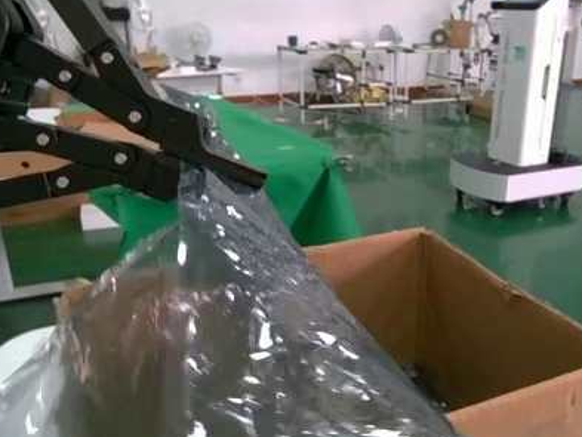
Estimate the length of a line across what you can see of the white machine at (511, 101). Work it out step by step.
Physical span ≈ 104.9 cm
Edges: (501, 2), (521, 201)
Apparent span = √((521 − 501)² + (201 − 2)²) = 200 px
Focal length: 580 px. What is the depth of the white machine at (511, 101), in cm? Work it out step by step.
Distance from the camera = focal length × physical span / apparent span = 580 × 104.9 / 200 = 304.2 cm
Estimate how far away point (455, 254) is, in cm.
50.1
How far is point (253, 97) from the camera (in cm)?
625.2
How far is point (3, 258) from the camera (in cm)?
220.3
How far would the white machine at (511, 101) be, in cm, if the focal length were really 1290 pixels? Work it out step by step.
Distance from the camera = focal length × physical span / apparent span = 1290 × 104.9 / 200 = 676.6 cm
